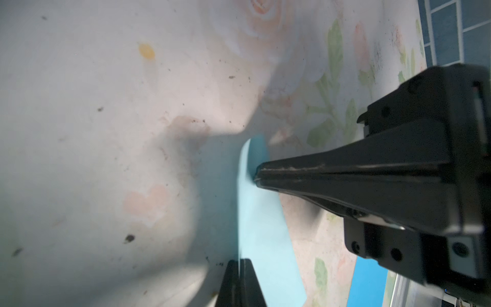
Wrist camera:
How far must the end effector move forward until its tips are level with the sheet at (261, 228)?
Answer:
1.7 cm ahead.
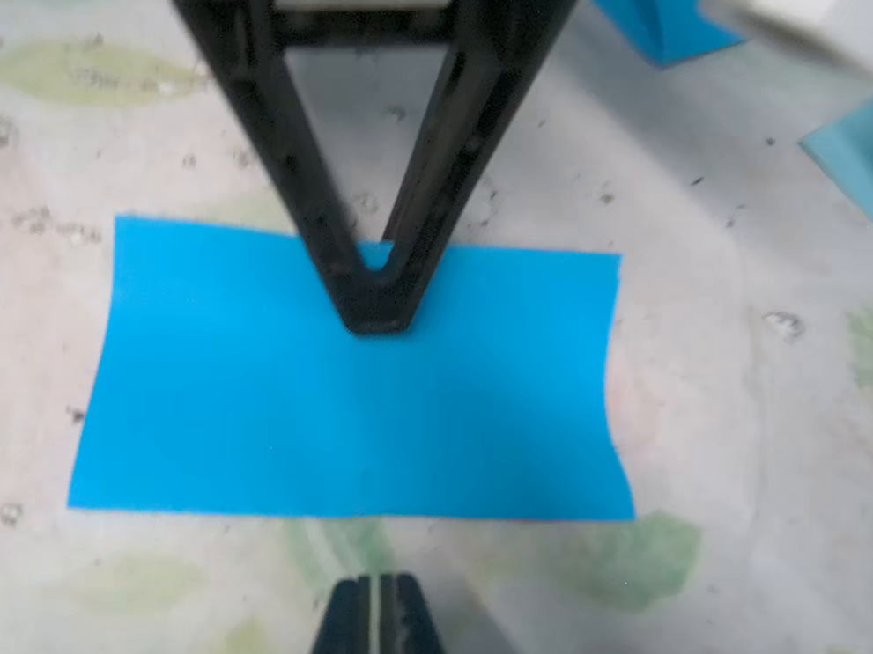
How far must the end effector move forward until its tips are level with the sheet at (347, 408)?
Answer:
4.1 cm ahead.
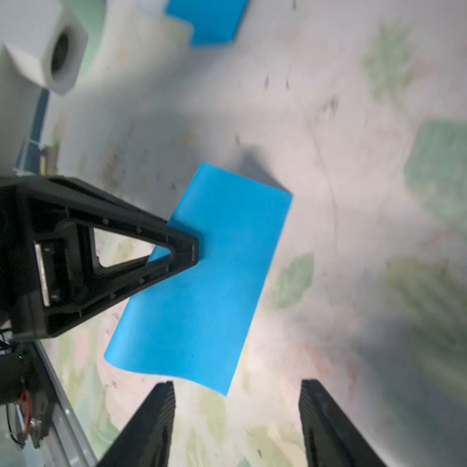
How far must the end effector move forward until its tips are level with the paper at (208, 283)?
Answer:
5.6 cm ahead.
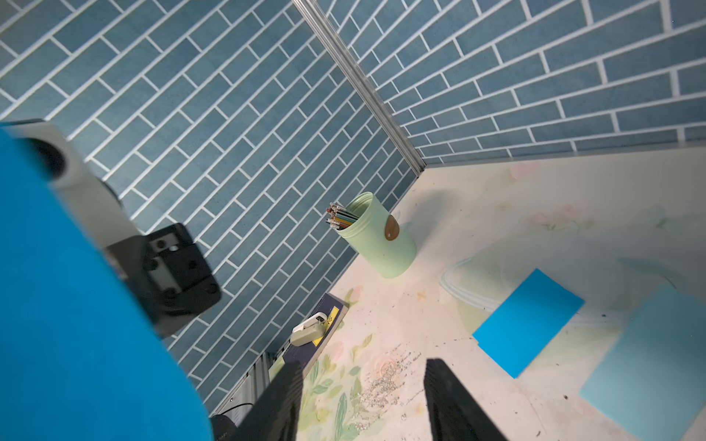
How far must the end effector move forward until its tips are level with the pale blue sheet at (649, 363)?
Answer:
9.3 cm ahead.
